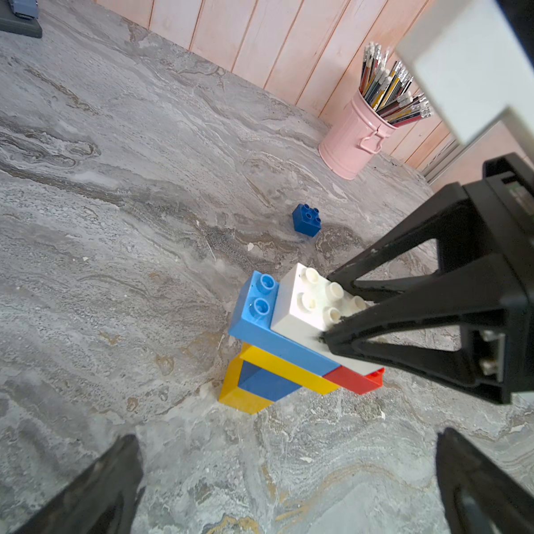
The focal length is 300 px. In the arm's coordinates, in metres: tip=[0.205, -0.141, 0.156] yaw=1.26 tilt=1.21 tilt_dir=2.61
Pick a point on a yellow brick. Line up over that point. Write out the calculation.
Yellow brick: at (253, 354)
Spot straight below the gripper: (175, 488)
Error right in the picture: about 0.006 m
Error up in the picture: about 0.049 m
Picture right, in the arm's axes = (cos(yaw), sin(yaw)) = (cos(1.26), sin(1.26)) = (0.306, 0.952)
Picture up, in the arm's axes = (-sin(yaw), cos(yaw)) = (-0.952, 0.306)
Move = error right * picture right + error up * picture up = 0.006 * (0.306, 0.952) + 0.049 * (-0.952, 0.306) = (-0.045, 0.021) m
Goal = tip + move = (0.205, -0.141) + (-0.045, 0.021) = (0.160, -0.120) m
Length of the move = sqrt((-0.045)^2 + 0.021^2) = 0.050 m
Lined up to begin with (within 0.02 m)? 0.050 >= 0.02, so no
